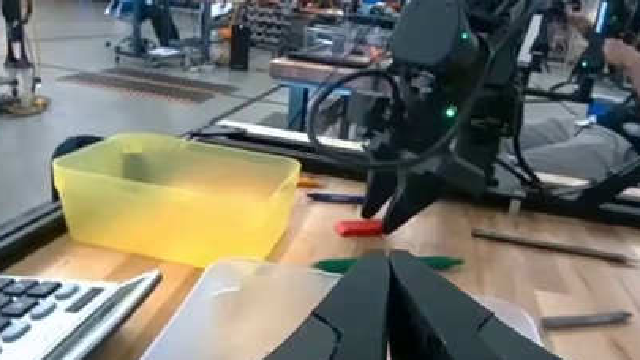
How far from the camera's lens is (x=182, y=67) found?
5.722 m

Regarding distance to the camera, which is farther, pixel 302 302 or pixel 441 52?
pixel 441 52

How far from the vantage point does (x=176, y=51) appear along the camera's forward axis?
18.264 ft

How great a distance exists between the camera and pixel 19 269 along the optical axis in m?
0.394

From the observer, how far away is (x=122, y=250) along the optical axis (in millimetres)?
431

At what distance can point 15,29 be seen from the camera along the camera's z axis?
391.8 centimetres

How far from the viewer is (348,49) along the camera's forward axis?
6.458ft

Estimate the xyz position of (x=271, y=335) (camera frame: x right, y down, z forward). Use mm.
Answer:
(-31, 100, 328)

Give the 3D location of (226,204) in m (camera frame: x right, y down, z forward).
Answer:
(-0.071, 0.019, 0.400)

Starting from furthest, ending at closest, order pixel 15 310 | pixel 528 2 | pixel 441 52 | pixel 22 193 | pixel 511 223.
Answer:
pixel 22 193
pixel 511 223
pixel 528 2
pixel 441 52
pixel 15 310

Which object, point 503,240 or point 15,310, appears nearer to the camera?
point 15,310

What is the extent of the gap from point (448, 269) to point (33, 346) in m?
0.325

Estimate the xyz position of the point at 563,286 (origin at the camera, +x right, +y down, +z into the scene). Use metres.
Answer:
(0.220, 0.096, 0.448)

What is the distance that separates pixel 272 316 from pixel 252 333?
0.018 m

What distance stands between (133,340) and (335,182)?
0.357 m

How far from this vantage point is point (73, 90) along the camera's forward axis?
180.45 inches

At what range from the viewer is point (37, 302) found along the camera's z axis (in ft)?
1.053

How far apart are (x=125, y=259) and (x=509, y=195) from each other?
0.435 metres

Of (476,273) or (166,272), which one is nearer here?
(166,272)

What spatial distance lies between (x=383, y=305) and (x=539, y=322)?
1.206 ft

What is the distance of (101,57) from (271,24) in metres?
1.845

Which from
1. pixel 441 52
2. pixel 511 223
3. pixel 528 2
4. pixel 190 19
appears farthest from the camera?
pixel 190 19

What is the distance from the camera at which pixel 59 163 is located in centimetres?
43.6
